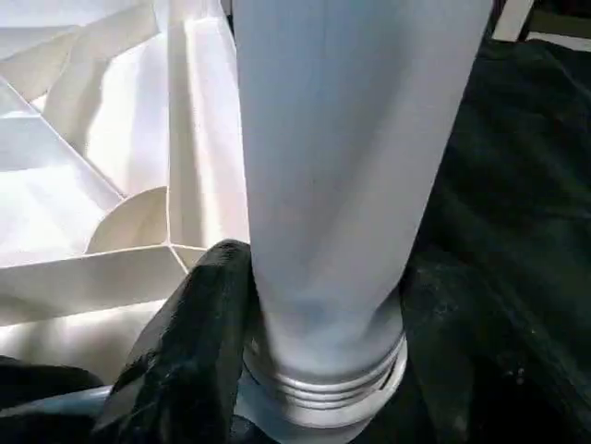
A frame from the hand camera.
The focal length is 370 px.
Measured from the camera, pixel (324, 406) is 8 cm away.
